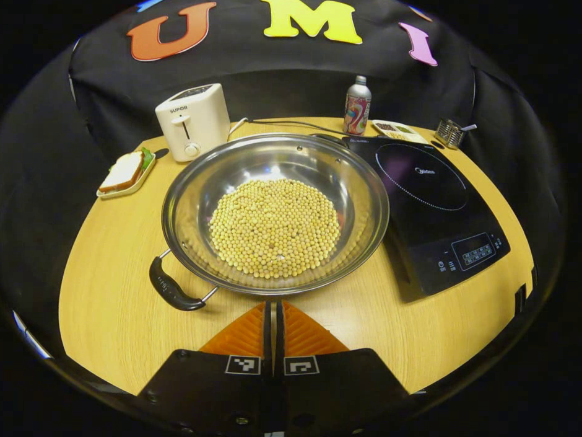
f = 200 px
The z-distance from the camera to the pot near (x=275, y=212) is 26 centimetres.
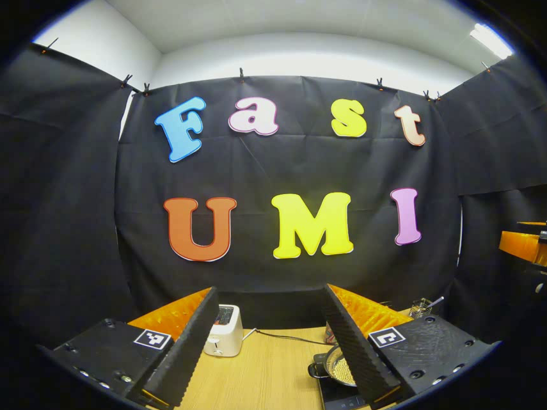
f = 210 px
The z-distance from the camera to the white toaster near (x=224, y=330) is 47 centimetres.
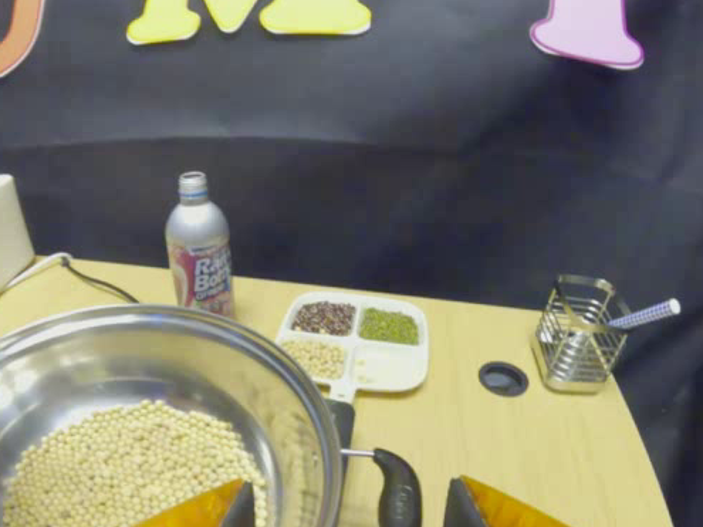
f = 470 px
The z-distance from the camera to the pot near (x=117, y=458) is 25 centimetres.
